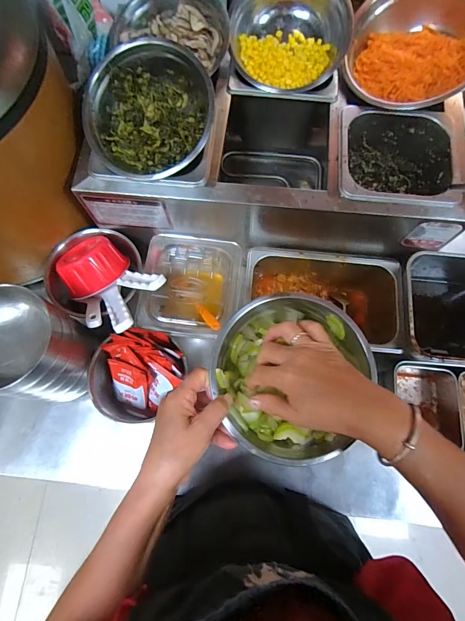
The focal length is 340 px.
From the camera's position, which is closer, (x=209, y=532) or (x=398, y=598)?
(x=398, y=598)

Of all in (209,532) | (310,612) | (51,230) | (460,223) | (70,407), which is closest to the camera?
(310,612)

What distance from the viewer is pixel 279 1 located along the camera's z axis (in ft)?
1.706

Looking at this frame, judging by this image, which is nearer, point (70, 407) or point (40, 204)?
point (40, 204)

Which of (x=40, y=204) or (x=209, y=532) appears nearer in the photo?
(x=209, y=532)

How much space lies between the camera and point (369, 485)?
0.579 meters

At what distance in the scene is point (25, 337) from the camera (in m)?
0.481

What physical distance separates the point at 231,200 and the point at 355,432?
35.4 centimetres

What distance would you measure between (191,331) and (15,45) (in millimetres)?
414

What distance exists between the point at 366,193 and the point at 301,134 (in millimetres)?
230

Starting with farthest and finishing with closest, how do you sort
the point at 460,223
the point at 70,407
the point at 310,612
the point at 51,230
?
the point at 70,407, the point at 51,230, the point at 460,223, the point at 310,612

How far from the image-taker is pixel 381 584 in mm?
309

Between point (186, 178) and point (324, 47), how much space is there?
0.322m

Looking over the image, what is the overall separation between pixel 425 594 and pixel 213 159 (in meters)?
0.542

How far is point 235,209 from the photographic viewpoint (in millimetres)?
603

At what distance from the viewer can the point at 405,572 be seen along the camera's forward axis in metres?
0.316

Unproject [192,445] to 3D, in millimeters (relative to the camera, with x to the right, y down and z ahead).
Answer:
(-38, 127, 325)

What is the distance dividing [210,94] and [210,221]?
19.5cm

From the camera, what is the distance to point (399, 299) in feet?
1.905

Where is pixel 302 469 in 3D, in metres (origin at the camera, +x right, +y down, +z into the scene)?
(0.115, 0.259, 0.563)

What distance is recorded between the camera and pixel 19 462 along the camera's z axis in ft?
1.916

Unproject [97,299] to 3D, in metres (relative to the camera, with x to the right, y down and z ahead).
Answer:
(-0.221, -0.017, 0.562)

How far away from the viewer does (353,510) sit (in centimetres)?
56.9
